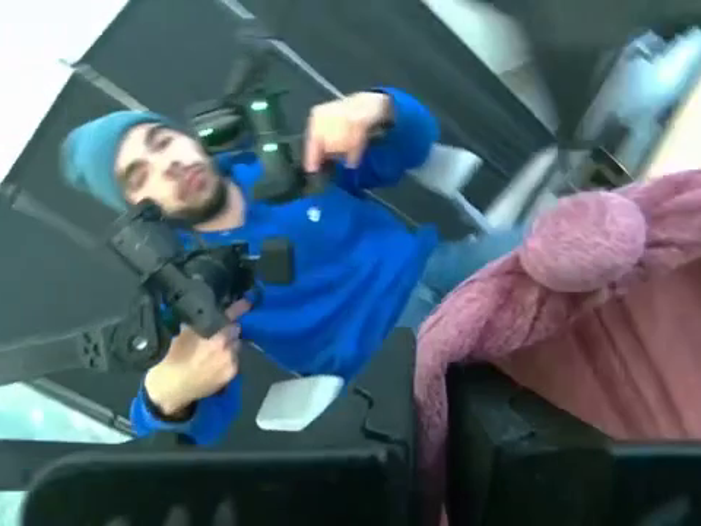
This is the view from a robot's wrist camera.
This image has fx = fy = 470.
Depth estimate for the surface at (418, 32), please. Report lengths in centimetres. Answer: 207.0
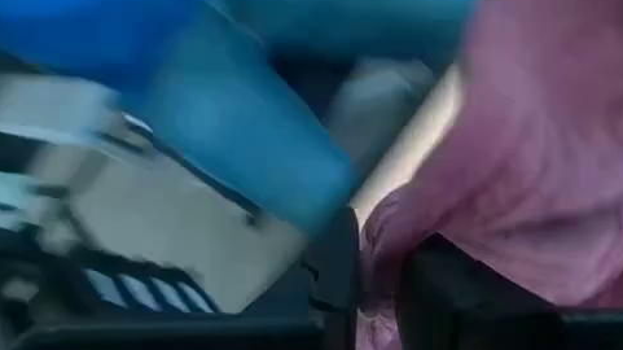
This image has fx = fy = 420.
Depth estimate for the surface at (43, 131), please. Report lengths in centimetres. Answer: 64.5
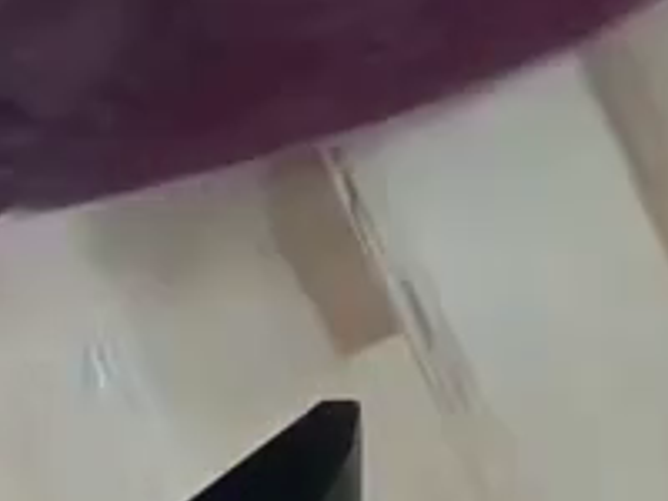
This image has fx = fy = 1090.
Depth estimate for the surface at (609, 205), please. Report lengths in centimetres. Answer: 17.2
